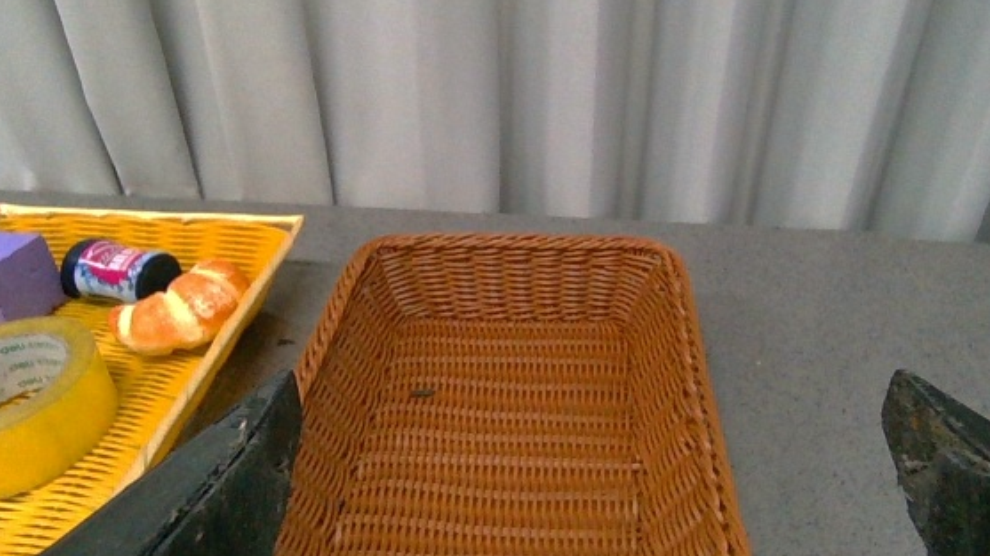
To line the hand up with the tape at x=7, y=446, how far left or right, and how far up or down?
1. 298 millimeters to the right and 236 millimeters up
2. 298 millimeters to the right and 236 millimeters down
3. 298 millimeters to the left and 236 millimeters up
4. 298 millimeters to the left and 236 millimeters down
4.

To line the hand up with the brown basket at x=512, y=478, how far left or right, and how far up or down?
1. 13 millimeters to the left and 265 millimeters down
2. 13 millimeters to the left and 265 millimeters up
1.

How much reach is still needed along the approach axis to get level with the tape at x=7, y=446?
1. 450 millimeters
2. 42 millimeters
3. 205 millimeters
4. 93 millimeters
3.

Report the depth value at the brown basket at x=512, y=478.
1. 415 millimeters
2. 209 millimeters
1.

